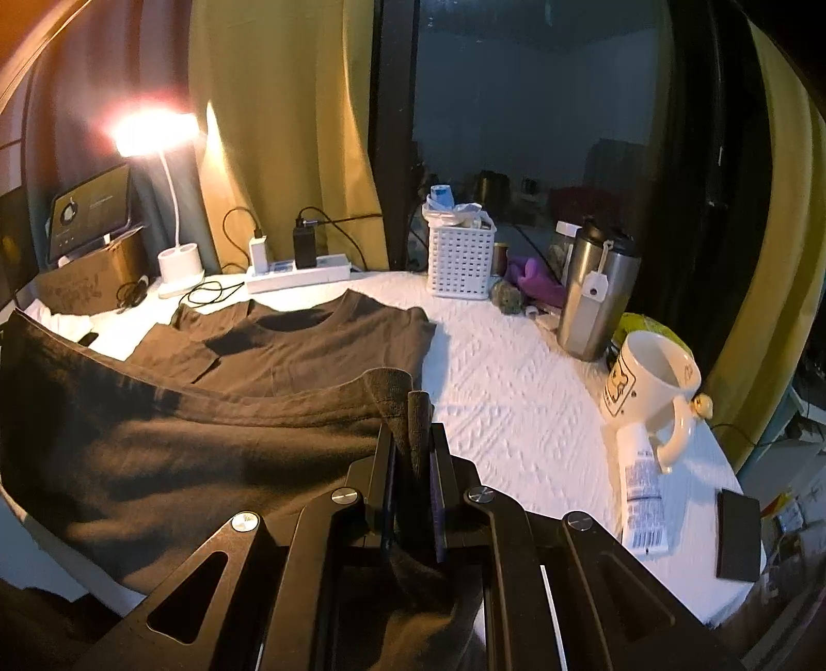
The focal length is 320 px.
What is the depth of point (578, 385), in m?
0.330
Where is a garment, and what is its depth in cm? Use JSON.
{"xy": [248, 348], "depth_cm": 36.6}
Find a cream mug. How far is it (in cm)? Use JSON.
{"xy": [644, 371], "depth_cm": 23.0}
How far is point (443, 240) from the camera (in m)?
0.440
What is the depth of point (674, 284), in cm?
62.8
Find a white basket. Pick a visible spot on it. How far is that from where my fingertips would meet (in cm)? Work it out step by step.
Where the fingertips would meet: pixel (414, 439), depth: about 12.9 cm
White basket: pixel (460, 259), depth: about 45.4 cm
Ahead = object depth - fingertip depth = 45.4 - 12.9 = 32.5 cm
Right of the fingertips: about 7.1 cm
Down from the fingertips: about -17.3 cm
Straight-line distance = sqrt(ahead^2 + right^2 + down^2) = sqrt(32.5^2 + 7.1^2 + (-17.3)^2) = 37.5 cm
